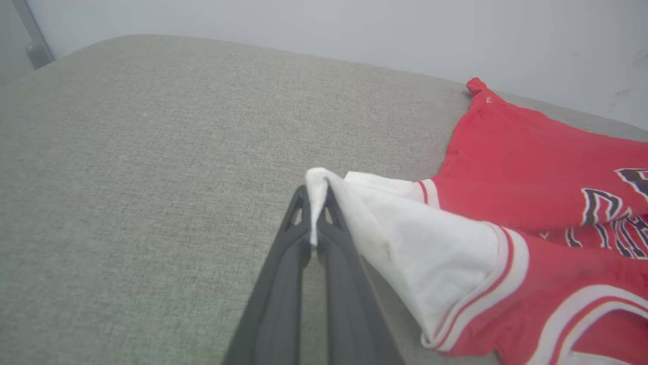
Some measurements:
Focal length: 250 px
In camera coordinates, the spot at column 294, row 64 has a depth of 35 cm.
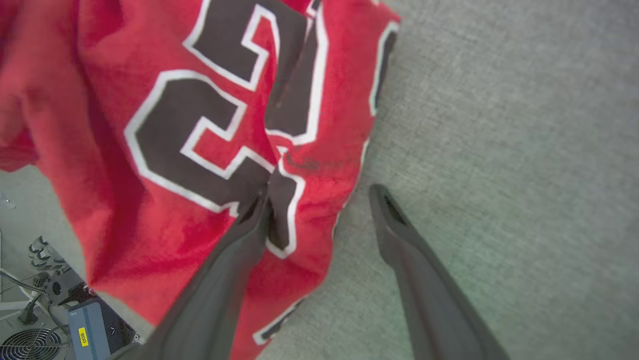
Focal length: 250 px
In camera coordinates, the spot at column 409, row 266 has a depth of 7 cm.
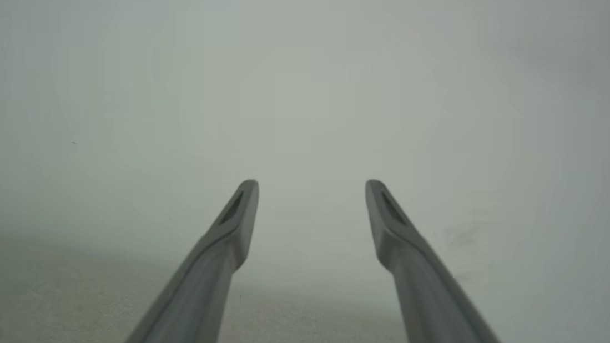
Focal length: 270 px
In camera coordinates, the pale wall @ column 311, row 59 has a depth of 49 cm.
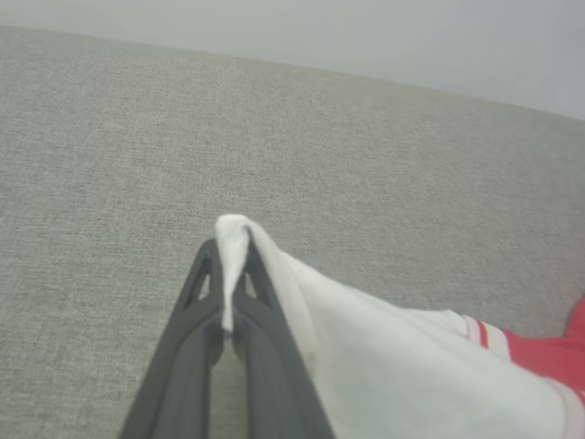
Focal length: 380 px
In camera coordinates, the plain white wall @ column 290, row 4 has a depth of 51 cm.
